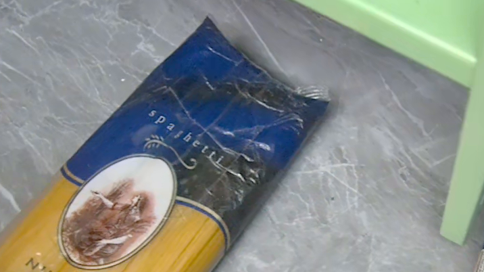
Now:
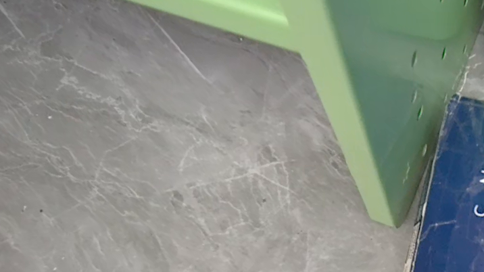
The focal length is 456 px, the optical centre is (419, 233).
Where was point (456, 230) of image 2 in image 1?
out of view
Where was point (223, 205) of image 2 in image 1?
[292, 196]
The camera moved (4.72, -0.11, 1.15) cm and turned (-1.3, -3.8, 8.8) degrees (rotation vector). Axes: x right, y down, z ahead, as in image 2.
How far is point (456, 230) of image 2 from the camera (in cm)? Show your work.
Same point in image 1: out of view, so can't triangulate
Depth by eye ~ 18.3 cm
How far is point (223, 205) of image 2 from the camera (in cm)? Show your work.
Same point in image 1: (292, 196)
Lens distortion: small
With the camera's turn undone = (292, 196) rotated by (1.3, 3.8, -8.8) degrees = (319, 204)
Shift in x = 319 - 223 = 96 px
Pixels from centre = 319 - 419 = -100 px
Depth = (focal length * move right - pixels from centre * move ahead) / shift = (456 * 4.72 - (-100) * 1.15) / 96 = (2152.32 - (-115)) / 96 = 2267.32 / 96 = 23.6 cm
